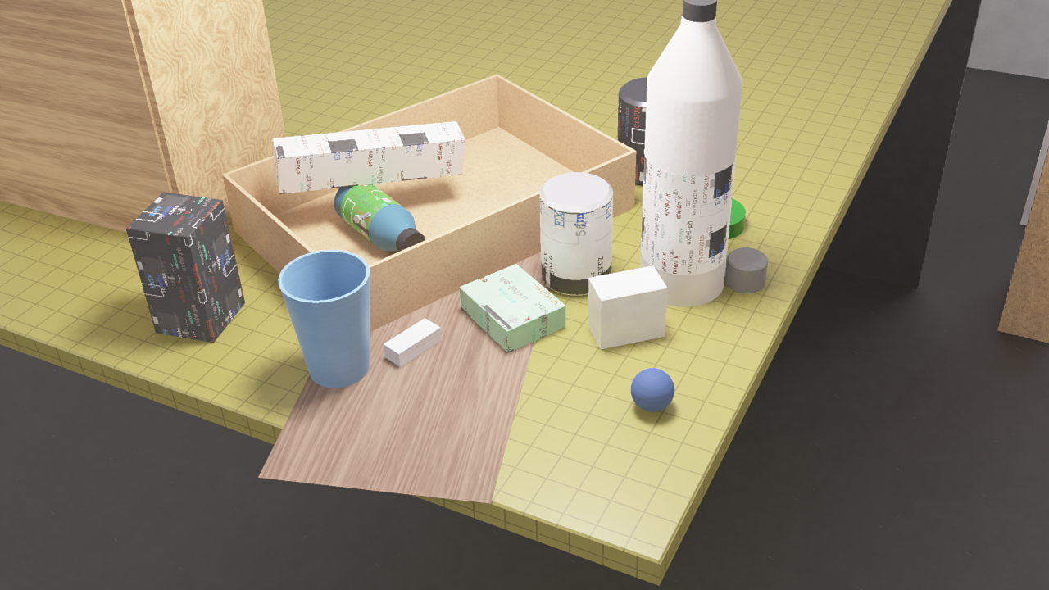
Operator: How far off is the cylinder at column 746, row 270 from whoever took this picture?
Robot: Maybe 1.151 meters.
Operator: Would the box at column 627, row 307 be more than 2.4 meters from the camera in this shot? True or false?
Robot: False
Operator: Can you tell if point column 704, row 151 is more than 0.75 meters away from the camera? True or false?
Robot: True
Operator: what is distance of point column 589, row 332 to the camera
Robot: 1.126 meters, roughly.
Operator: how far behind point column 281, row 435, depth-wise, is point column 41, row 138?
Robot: Approximately 0.246 meters.
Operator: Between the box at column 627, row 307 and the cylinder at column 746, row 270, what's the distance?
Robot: Estimated: 0.150 meters.
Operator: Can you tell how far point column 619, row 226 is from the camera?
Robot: Estimated at 1.278 meters.
